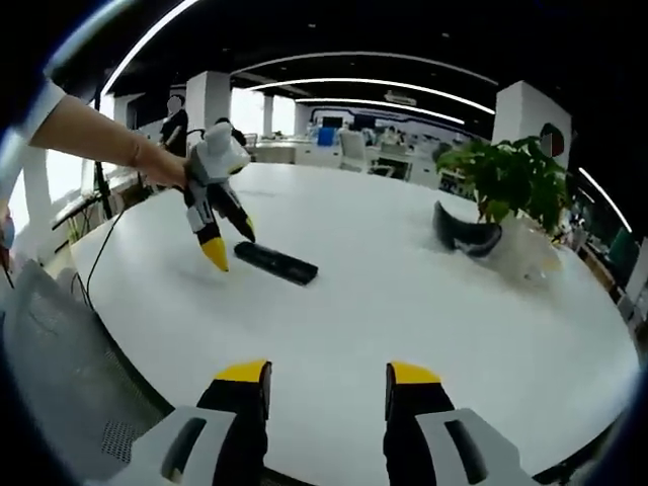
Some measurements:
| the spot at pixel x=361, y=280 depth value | 0.313 metres |
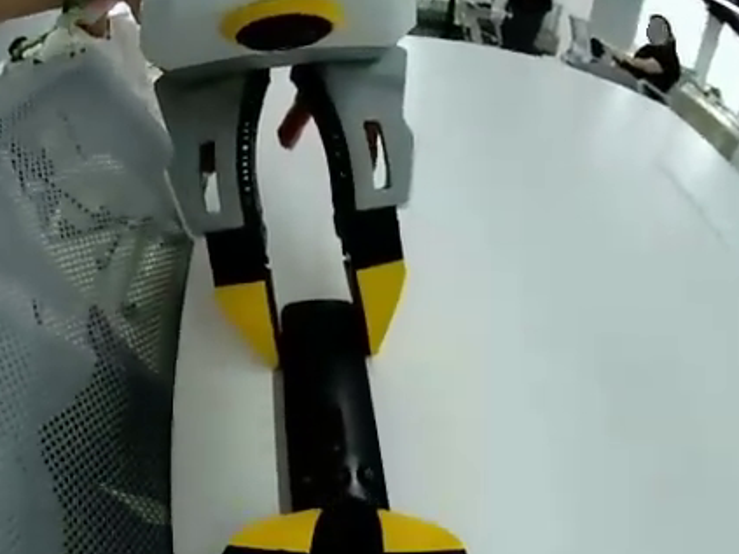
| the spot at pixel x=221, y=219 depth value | 0.131 metres |
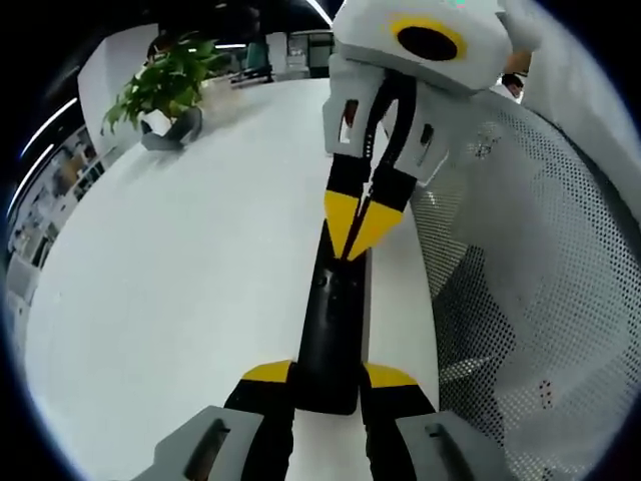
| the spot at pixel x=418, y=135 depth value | 0.100 metres |
